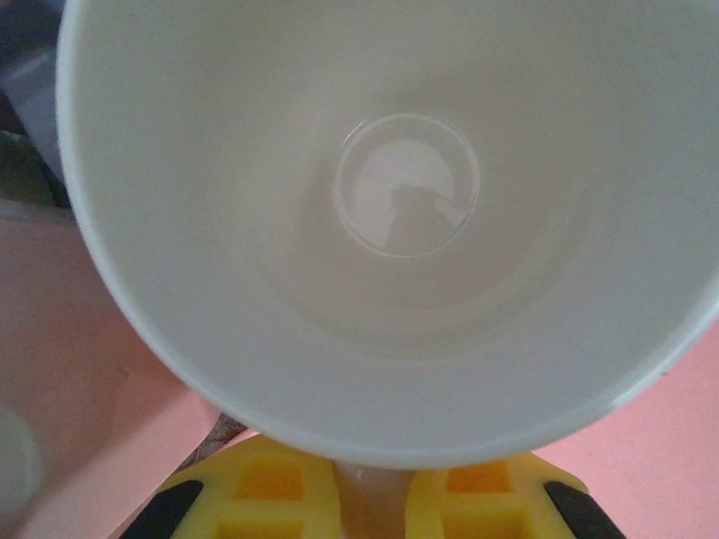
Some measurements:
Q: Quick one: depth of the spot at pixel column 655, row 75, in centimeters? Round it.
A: about 6 cm
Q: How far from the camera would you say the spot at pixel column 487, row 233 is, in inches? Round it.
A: about 4 in
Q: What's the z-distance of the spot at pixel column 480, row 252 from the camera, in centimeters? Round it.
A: about 11 cm
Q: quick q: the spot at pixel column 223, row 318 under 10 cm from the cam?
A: yep
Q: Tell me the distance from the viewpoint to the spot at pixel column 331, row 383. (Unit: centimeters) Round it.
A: about 6 cm
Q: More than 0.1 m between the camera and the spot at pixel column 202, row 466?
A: nope
